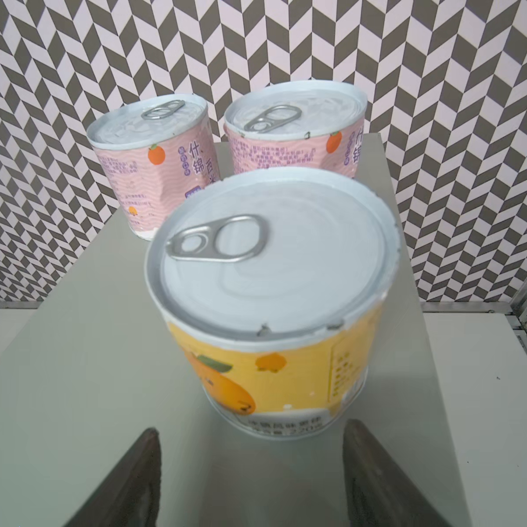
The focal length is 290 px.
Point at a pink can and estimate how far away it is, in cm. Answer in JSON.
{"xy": [152, 138], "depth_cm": 15.8}
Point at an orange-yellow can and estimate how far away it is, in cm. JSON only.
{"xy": [272, 258], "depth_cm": 8.2}
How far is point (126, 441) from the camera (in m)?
0.11
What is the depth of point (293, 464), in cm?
9.8
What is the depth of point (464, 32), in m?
0.30
